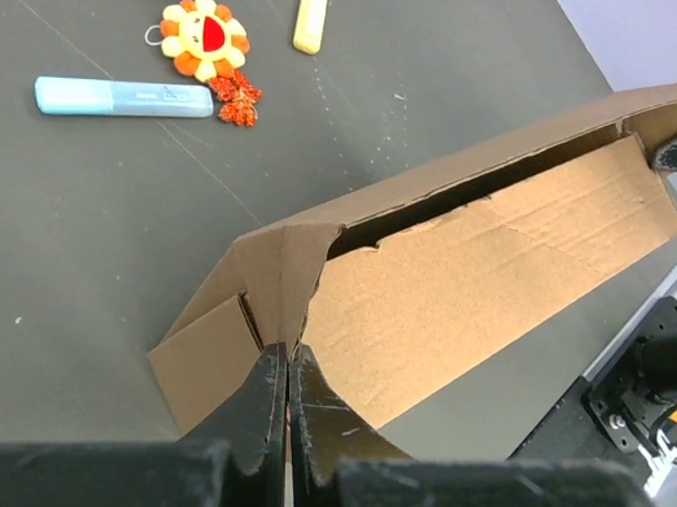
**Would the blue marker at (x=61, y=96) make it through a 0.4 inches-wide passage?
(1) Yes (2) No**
(2)

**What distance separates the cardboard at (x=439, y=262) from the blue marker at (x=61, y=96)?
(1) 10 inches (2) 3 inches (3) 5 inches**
(1)

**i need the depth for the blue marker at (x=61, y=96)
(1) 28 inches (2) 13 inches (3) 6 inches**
(2)

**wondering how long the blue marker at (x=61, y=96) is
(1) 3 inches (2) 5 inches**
(2)

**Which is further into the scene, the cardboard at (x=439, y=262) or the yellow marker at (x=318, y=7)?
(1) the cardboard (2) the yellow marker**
(2)

